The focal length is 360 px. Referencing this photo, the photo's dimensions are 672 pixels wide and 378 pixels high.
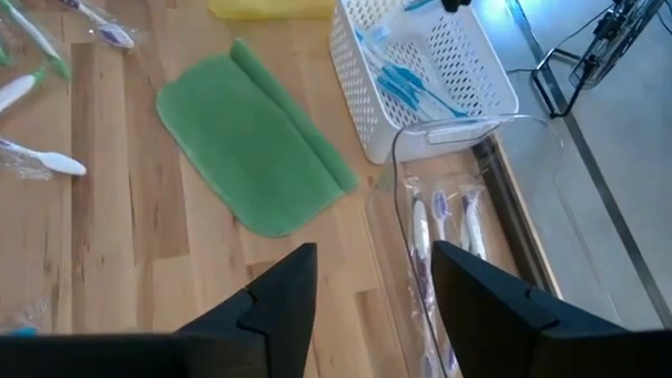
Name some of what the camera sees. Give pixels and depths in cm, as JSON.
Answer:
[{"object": "basket", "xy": [429, 60], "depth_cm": 44.5}]

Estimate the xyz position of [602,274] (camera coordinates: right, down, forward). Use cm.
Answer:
(110.2, 35.3, 143.5)

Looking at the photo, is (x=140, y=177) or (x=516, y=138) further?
(x=516, y=138)

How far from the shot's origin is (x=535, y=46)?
183.1 centimetres

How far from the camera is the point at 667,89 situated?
1965 millimetres

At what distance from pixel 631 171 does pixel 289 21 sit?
194.2 cm

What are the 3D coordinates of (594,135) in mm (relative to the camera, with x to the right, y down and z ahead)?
(1264, -260, 1705)

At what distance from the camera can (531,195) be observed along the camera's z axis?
1500 mm

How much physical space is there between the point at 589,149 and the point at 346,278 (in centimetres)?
181.4

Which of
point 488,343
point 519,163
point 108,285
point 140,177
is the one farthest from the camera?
point 519,163

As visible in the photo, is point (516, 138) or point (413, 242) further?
point (516, 138)

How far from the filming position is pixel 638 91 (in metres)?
1.899

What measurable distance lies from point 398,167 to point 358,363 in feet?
0.639

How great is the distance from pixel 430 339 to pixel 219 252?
0.204m

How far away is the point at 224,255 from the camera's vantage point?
31.5 centimetres

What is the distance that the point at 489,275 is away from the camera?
0.257 ft

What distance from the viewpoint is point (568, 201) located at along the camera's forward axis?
1.528 meters

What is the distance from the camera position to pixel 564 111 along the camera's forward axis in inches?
64.48
